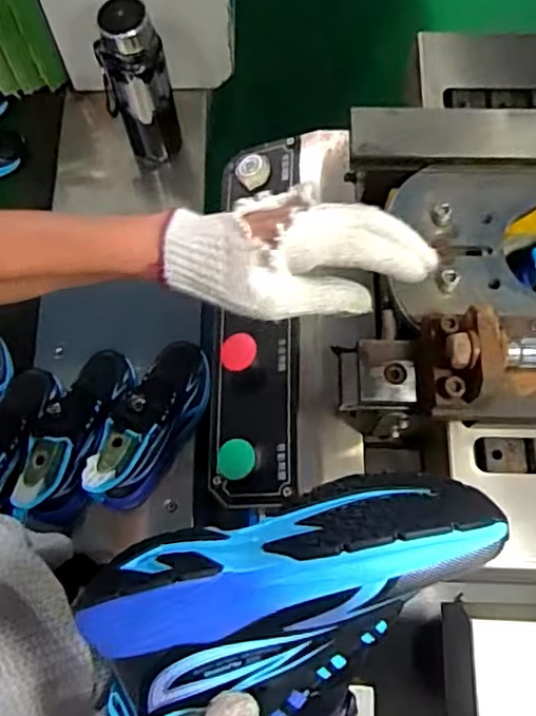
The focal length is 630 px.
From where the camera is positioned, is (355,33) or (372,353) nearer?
(372,353)

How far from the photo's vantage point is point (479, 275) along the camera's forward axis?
0.553 meters

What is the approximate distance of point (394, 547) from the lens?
0.970 ft

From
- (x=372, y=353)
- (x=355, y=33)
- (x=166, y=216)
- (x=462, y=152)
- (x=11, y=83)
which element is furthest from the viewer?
(x=355, y=33)

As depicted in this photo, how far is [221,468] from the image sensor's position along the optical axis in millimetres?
605

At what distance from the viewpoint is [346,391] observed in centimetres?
51.0

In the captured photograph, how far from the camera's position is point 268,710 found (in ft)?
1.081

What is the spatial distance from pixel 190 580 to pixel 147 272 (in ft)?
0.703

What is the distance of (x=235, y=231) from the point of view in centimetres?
41.6

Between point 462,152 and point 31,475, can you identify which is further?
point 31,475

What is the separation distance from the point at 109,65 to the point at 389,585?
30.91 inches

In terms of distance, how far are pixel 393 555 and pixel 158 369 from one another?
1.899ft

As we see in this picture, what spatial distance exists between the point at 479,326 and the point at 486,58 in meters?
0.370

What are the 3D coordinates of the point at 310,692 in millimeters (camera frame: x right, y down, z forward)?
(23, 179, 333)

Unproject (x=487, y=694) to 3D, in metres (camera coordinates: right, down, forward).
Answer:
(0.153, 0.234, 0.435)

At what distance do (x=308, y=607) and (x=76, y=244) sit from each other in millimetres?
285

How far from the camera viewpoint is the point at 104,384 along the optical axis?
2.731 feet

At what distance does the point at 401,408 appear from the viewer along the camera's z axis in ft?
1.708

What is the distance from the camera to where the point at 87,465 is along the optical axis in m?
0.740

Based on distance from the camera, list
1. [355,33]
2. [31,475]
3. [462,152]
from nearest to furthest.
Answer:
[462,152], [31,475], [355,33]

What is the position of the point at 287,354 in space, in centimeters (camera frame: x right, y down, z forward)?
(2.0, -0.3, 63.9)

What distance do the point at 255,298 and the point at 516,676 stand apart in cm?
31.9

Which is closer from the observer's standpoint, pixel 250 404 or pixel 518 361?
pixel 518 361
